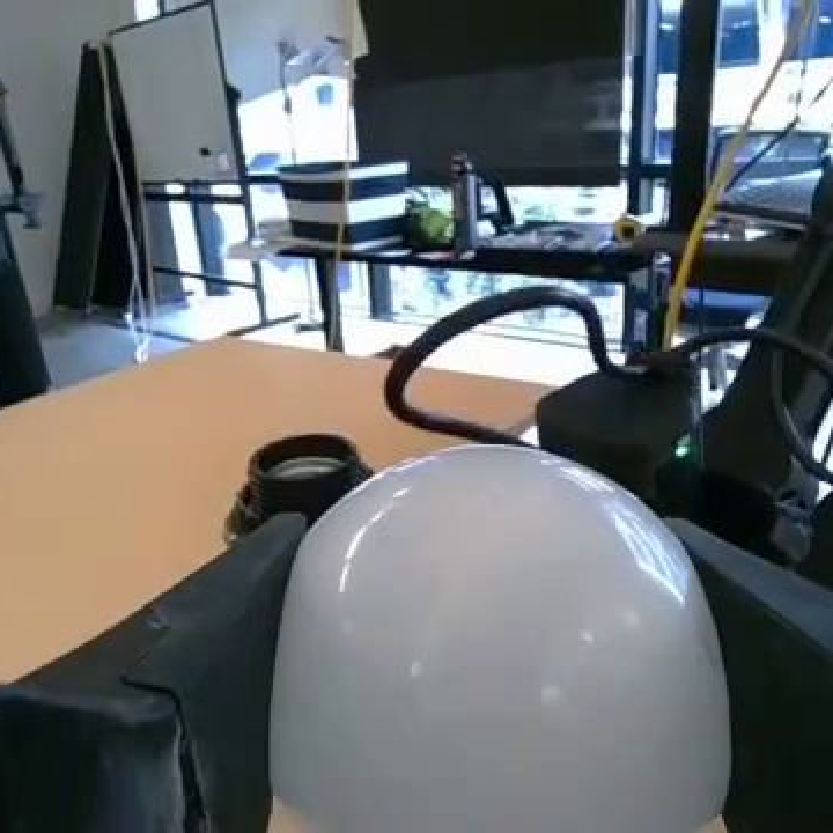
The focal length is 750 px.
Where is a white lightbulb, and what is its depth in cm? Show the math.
Position in the image: (503, 690)
Endpoints: (281, 639), (716, 639)
Apparent span = 716 − 281 = 435 px
True span ≈ 4.9 cm
Distance = focal length × true span ÷ apparent span = 750 × 4.9 ÷ 435 = 8.4 cm
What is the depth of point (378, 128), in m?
3.793
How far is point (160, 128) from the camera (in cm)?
421.7
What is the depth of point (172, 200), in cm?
436.7
